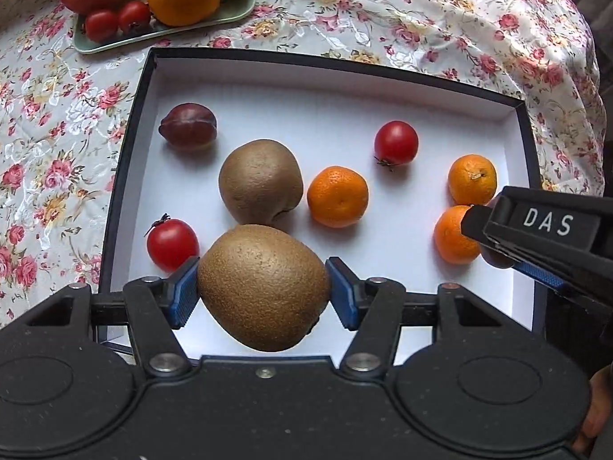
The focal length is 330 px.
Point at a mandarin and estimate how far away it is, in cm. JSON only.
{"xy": [336, 196], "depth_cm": 20.4}
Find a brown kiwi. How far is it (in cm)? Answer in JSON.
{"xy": [262, 282], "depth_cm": 11.6}
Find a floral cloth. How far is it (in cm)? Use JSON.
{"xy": [16, 121], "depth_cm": 24.8}
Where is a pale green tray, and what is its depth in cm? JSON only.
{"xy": [235, 9], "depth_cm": 28.1}
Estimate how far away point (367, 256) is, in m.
0.22
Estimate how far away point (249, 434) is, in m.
0.04
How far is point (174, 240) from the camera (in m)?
0.20
